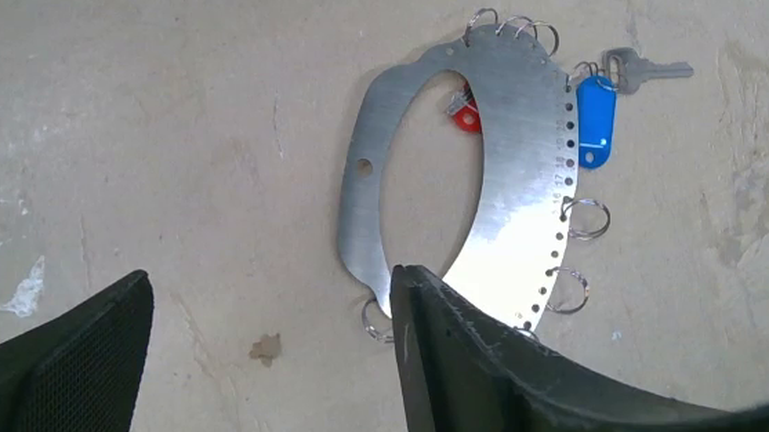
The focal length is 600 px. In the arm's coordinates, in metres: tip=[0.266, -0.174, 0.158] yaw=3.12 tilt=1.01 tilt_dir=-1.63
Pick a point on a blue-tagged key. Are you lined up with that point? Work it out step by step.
Blue-tagged key: at (597, 89)
Where the gripper would land if lowered straight down: (271, 275)
Offset right in the image ≈ 0.169 m
Offset up in the image ≈ 0.098 m
Image right, in the arm's axes = (cos(yaw), sin(yaw)) = (cos(3.12), sin(3.12)) = (-1.000, 0.022)
Image up, in the arm's axes = (-sin(yaw), cos(yaw)) = (-0.022, -1.000)
Move = offset right * image right + offset up * image up = 0.169 * (-1.000, 0.022) + 0.098 * (-0.022, -1.000) = (-0.171, -0.094) m
Goal = tip + move = (0.266, -0.174) + (-0.171, -0.094) = (0.095, -0.268) m
Distance to move = sqrt((-0.171)^2 + (-0.094)^2) = 0.195 m
Lined up (within 0.02 m)? 0.195 >= 0.02, so no
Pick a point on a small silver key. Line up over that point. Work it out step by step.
Small silver key: at (633, 69)
Where the gripper would land if lowered straight down: (271, 275)
Offset right in the image ≈ 0.195 m
Offset up in the image ≈ 0.111 m
Image right, in the arm's axes = (cos(yaw), sin(yaw)) = (cos(3.12), sin(3.12)) = (-1.000, 0.022)
Image up, in the arm's axes = (-sin(yaw), cos(yaw)) = (-0.022, -1.000)
Move = offset right * image right + offset up * image up = 0.195 * (-1.000, 0.022) + 0.111 * (-0.022, -1.000) = (-0.197, -0.107) m
Goal = tip + move = (0.266, -0.174) + (-0.197, -0.107) = (0.069, -0.281) m
Distance to move = sqrt((-0.197)^2 + (-0.107)^2) = 0.224 m
Already lined up (within 0.02 m)? 0.224 >= 0.02, so no
